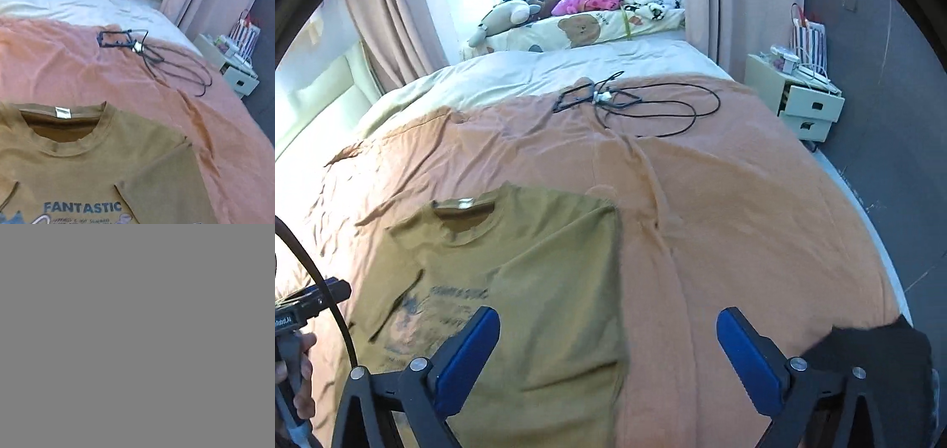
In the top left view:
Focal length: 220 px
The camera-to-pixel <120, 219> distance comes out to 27.7 cm.
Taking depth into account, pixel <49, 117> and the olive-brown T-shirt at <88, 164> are 10.0 cm apart.
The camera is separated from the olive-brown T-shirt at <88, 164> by 31.9 cm.
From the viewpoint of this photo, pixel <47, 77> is 40.4 cm away.
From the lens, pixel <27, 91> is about 35.9 cm away.
